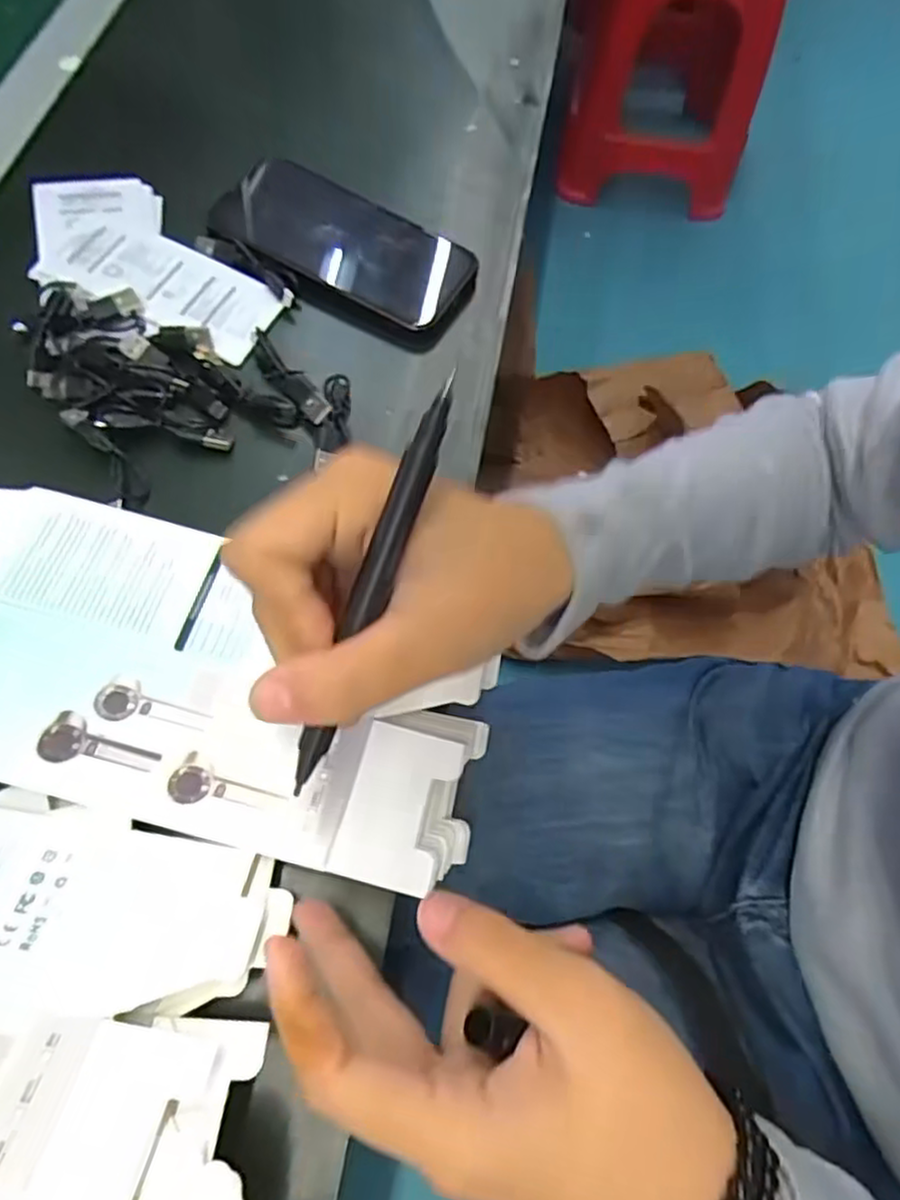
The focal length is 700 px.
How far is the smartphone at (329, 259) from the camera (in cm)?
41.0
